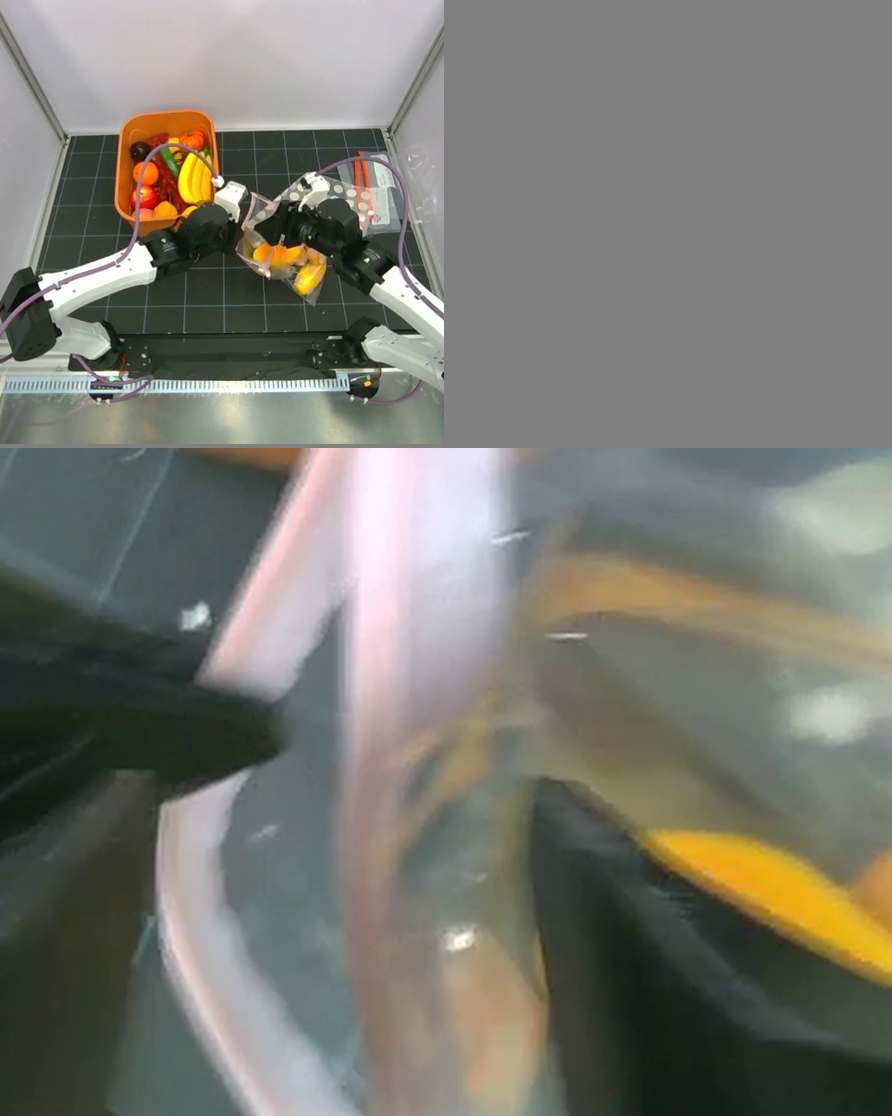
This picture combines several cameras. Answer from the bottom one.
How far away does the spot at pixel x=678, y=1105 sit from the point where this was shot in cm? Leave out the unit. 9
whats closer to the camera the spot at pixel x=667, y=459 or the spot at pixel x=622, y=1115 spot at pixel x=622, y=1115
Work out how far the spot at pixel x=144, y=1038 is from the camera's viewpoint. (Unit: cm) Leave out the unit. 43
